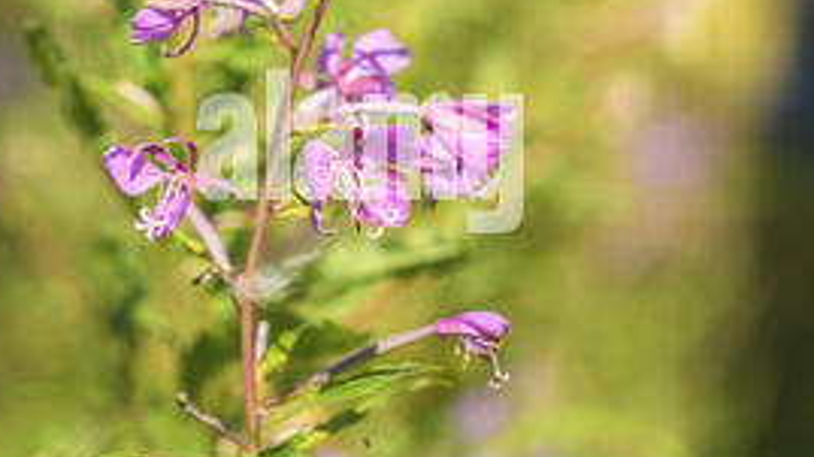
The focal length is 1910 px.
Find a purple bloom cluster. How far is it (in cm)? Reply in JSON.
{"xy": [391, 146], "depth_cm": 31.5}
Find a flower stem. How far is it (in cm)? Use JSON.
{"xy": [258, 237], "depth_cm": 31.3}
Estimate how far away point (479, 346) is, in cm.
31.8
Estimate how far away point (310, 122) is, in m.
0.32
